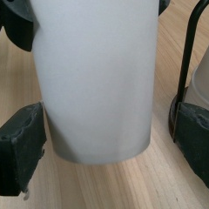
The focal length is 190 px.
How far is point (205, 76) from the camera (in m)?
0.15
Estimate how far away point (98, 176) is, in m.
0.20
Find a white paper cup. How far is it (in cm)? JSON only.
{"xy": [95, 78], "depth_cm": 8.8}
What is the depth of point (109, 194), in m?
0.18
